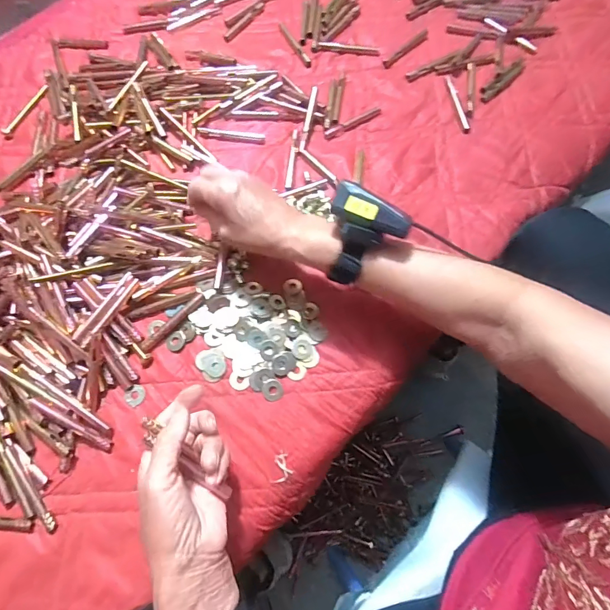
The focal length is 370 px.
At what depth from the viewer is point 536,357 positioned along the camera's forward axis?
27.6 centimetres

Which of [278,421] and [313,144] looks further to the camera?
[313,144]

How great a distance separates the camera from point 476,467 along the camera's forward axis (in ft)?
1.60

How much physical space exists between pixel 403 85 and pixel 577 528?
530mm

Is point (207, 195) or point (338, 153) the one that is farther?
point (338, 153)

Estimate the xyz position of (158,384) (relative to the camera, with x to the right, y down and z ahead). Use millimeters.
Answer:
(-158, 85, 398)

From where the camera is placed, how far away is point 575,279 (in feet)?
1.32

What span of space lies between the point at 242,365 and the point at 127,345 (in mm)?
127

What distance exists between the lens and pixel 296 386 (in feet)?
1.31

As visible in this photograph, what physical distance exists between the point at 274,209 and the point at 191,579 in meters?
0.30

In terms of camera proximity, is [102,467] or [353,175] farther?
[353,175]

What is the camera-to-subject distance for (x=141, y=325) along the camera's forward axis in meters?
0.41

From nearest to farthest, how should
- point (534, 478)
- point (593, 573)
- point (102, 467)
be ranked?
point (593, 573), point (102, 467), point (534, 478)

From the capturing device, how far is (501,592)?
1.055 feet

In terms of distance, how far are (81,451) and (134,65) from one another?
0.51m

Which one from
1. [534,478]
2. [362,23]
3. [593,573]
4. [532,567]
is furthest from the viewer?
[362,23]

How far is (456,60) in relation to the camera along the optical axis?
1.651 feet

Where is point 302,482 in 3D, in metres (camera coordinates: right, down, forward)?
(-0.003, 0.178, 0.380)

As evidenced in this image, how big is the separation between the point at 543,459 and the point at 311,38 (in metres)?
0.63

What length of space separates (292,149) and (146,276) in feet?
0.80

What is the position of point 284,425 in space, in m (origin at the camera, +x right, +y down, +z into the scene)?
(-0.022, 0.123, 0.386)

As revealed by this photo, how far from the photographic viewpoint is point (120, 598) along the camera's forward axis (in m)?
0.34

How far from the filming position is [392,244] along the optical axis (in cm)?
32.9
